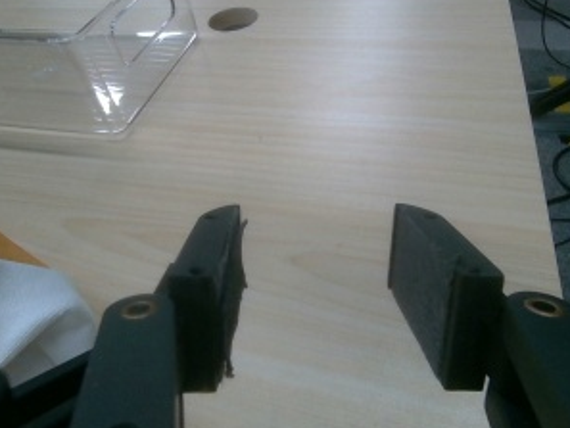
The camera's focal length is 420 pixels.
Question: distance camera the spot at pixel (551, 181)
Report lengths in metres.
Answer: around 1.116 m

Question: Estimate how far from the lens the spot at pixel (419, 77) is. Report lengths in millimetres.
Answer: around 310 mm

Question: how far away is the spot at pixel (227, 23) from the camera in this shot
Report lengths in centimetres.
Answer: around 40.2 cm

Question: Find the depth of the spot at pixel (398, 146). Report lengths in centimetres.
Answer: around 26.7 cm

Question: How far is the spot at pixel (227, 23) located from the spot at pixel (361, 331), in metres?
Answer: around 0.329 m

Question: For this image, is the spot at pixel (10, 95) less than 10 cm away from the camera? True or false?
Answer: false

